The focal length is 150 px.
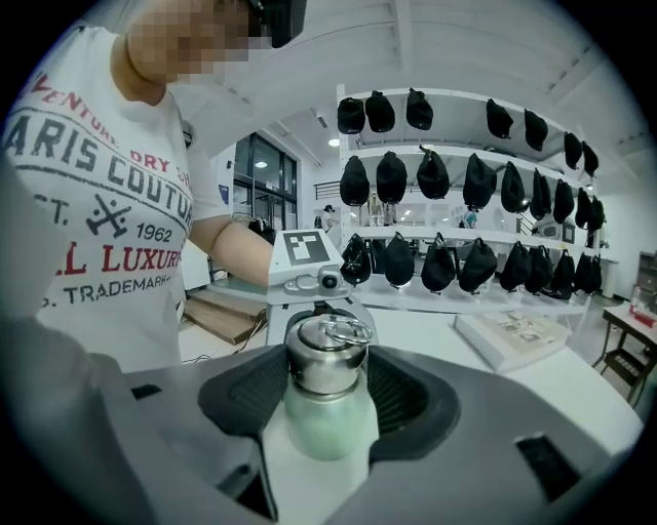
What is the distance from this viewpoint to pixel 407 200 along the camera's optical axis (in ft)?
14.502

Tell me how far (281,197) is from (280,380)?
19.445 ft

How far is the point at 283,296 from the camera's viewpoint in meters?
0.172

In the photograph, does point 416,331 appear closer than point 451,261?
Yes

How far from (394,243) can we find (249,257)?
0.610m

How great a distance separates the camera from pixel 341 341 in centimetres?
9.2

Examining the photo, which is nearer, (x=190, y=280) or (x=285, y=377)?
(x=285, y=377)

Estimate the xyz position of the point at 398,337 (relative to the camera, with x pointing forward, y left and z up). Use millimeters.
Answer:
(300, -149, -147)

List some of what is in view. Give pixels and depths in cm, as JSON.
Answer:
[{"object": "steel lid", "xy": [325, 360], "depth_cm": 9.5}]

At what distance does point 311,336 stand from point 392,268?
659 millimetres

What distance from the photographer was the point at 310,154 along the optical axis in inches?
201.45

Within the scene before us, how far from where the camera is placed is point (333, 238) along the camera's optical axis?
135.3 cm

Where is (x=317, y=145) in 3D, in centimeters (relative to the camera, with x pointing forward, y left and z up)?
(475.6, 40.6, 451.7)

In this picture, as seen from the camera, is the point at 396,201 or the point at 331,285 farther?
the point at 396,201

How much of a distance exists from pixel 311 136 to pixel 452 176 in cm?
535.5

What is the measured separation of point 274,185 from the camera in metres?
4.750

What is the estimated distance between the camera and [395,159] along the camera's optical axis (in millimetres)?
575

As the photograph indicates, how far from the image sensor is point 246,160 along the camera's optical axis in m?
3.579
